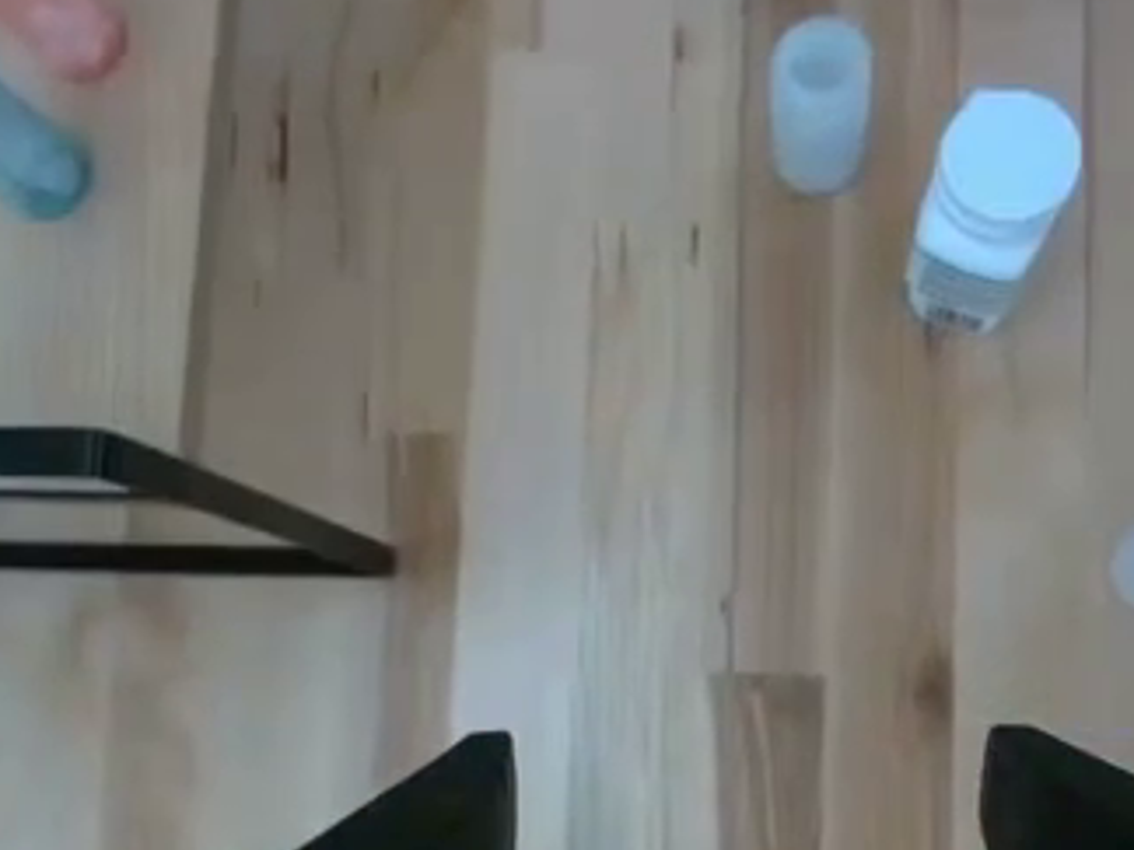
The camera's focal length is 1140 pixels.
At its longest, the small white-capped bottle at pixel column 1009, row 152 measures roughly 8 cm.
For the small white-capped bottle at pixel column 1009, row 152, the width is 4 cm.
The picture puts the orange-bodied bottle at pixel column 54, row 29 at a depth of 27 cm.
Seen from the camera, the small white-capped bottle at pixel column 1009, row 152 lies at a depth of 32 cm.
